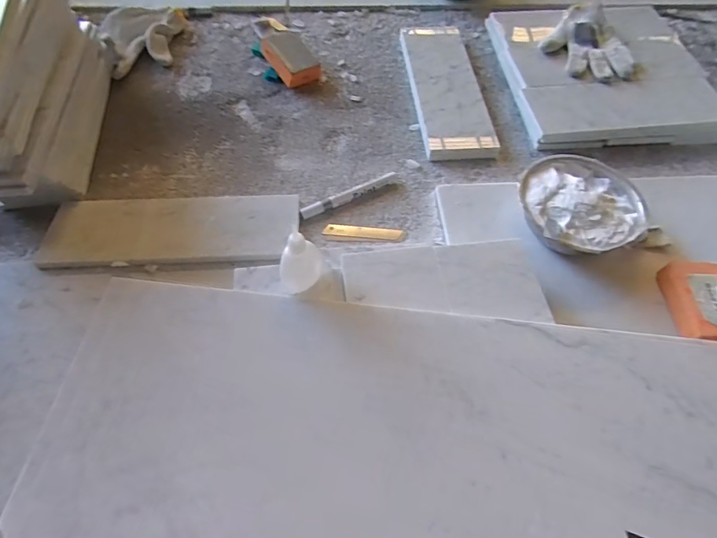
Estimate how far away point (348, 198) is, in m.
0.581
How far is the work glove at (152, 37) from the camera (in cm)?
73.7
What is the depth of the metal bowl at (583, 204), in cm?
53.6
